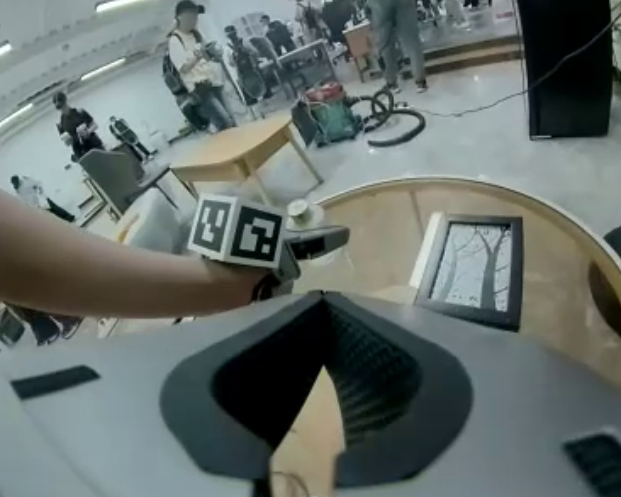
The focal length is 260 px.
Seen from the camera, point <304, 187> lies at a depth of 5.2 ft.
Point <267, 128> lies at roughly 4.1 ft from the camera.
Seen from the camera, point <323, 102> lies at a depth of 5.3 ft.
How much farther point <123, 0> is than point <251, 297> from the camera: 5.8 ft.
Point <430, 104> sits 5.6 ft from the camera.
As far as I can tell, point <464, 124> is 4.3 ft from the camera.
Straight-line distance, point <464, 124> to point <123, 0>: 15.2 ft.
